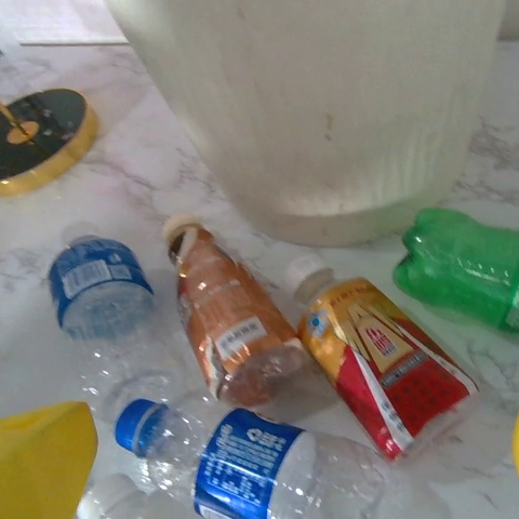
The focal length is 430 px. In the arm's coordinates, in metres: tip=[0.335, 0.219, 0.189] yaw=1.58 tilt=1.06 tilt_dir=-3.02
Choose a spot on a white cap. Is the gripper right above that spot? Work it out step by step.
White cap: at (309, 264)
Spot straight below the gripper: (356, 495)
Error right in the image: about -0.023 m
Error up in the image: about 0.133 m
Image right, in the arm's axes = (cos(yaw), sin(yaw)) = (cos(1.58), sin(1.58)) = (-0.009, 1.000)
Image up, in the arm's axes = (-sin(yaw), cos(yaw)) = (-1.000, -0.009)
Move = error right * image right + error up * image up = -0.023 * (-0.009, 1.000) + 0.133 * (-1.000, -0.009) = (-0.133, -0.024) m
New position = tip + move = (0.335, 0.219) + (-0.133, -0.024) = (0.202, 0.195) m
Distance to move = sqrt((-0.133)^2 + (-0.024)^2) = 0.135 m
Lined up (within 0.02 m)? 0.135 >= 0.02, so no
